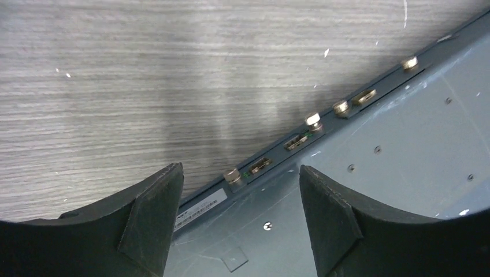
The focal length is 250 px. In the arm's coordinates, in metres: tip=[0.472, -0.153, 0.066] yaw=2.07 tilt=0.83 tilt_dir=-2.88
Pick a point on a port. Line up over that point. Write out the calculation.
Port: at (264, 161)
Going straight down, the gripper lands at: (227, 159)
Offset right in the picture ≈ 0.020 m
Offset up in the picture ≈ 0.002 m
Picture right, in the arm's axes = (cos(yaw), sin(yaw)) = (cos(2.07), sin(2.07)) = (-0.479, 0.878)
Picture up, in the arm's axes = (-sin(yaw), cos(yaw)) = (-0.878, -0.479)
Move = offset right · picture right + offset up · picture up = 0.020 · (-0.479, 0.878) + 0.002 · (-0.878, -0.479) = (-0.011, 0.017) m
Goal = tip + move = (0.472, -0.153) + (-0.011, 0.017) = (0.461, -0.136) m
Length of the move = √((-0.011)² + 0.017²) = 0.02025 m
Lined up before moving (within 0.02 m)? 0.02025 ≥ 0.02, so no
